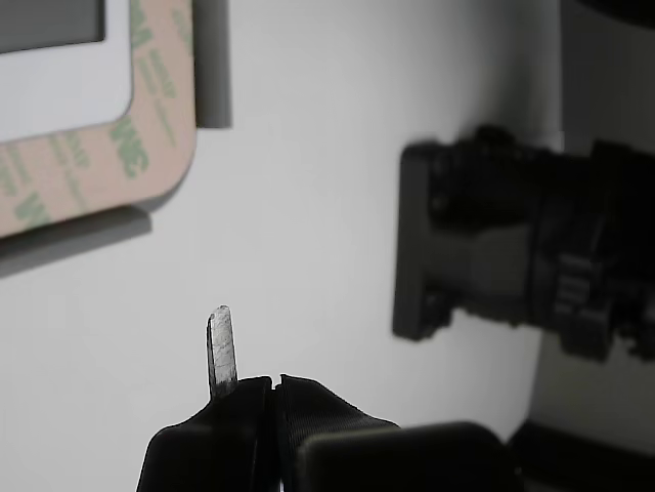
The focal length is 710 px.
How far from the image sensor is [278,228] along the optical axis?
0.427m

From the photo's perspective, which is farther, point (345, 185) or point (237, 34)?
point (345, 185)

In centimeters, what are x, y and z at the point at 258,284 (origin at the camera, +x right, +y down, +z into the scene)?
(-4.8, 1.3, 42.1)

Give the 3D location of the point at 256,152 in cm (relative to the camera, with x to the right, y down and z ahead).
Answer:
(-4.7, -6.3, 39.9)

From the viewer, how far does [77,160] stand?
0.236 m

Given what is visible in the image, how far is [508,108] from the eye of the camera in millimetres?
683

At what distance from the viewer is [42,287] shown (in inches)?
11.71

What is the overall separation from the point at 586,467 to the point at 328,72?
86.2 cm

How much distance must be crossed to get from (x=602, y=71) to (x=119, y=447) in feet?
2.396

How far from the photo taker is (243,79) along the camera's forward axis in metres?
0.379

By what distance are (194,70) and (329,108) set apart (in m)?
0.177

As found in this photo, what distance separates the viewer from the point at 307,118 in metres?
0.430

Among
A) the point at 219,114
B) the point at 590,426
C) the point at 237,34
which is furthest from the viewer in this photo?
the point at 590,426

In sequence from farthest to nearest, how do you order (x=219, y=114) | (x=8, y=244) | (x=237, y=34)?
(x=237, y=34)
(x=219, y=114)
(x=8, y=244)

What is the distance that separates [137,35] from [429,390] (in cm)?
47.6

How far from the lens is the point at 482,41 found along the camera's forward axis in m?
0.613

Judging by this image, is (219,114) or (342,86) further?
(342,86)

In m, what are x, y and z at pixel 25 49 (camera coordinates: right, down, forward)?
(-0.109, -0.074, 0.210)

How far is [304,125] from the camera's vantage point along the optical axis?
42.9 centimetres

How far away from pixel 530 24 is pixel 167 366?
55.4cm

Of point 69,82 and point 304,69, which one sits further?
point 304,69

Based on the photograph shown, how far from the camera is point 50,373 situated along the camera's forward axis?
1.005 feet

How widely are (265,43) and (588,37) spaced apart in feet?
1.863
